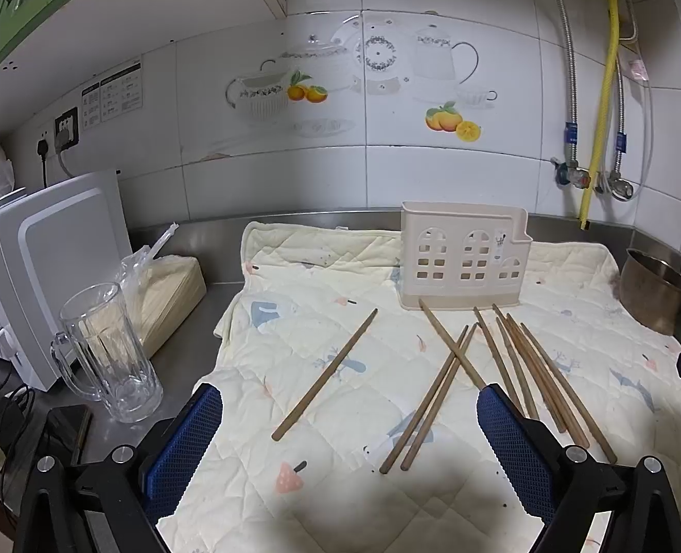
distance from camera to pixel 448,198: 52.6 centimetres
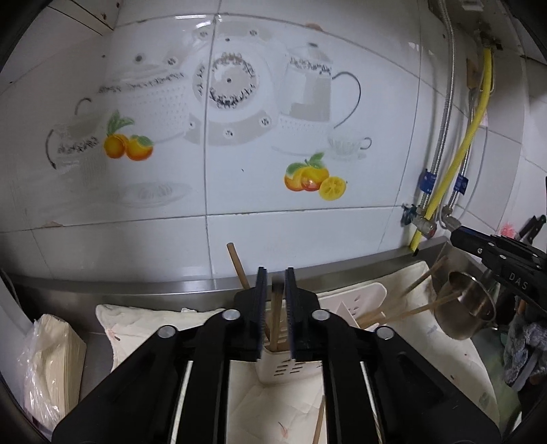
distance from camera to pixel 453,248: 45.4 centimetres
